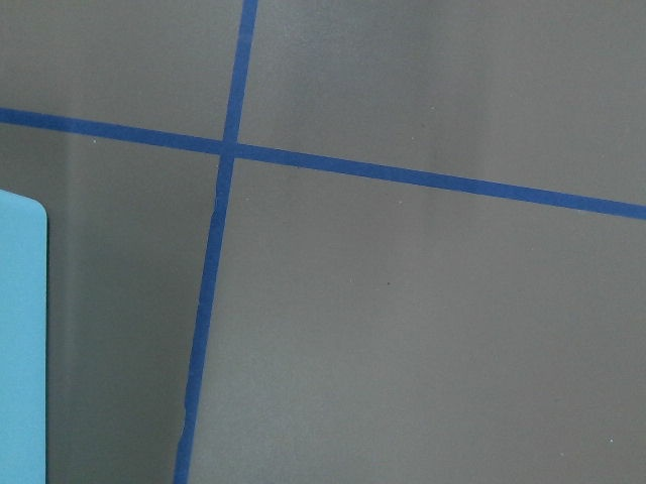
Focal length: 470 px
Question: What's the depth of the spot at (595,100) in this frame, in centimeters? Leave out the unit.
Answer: 34.1

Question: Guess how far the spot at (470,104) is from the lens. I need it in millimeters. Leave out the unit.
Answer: 335

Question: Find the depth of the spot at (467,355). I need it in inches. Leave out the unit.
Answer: 13.4

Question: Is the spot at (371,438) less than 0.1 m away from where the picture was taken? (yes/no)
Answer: no

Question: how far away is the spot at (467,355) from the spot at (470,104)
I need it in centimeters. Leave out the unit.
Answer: 18.2

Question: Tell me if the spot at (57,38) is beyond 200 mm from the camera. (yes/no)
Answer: yes

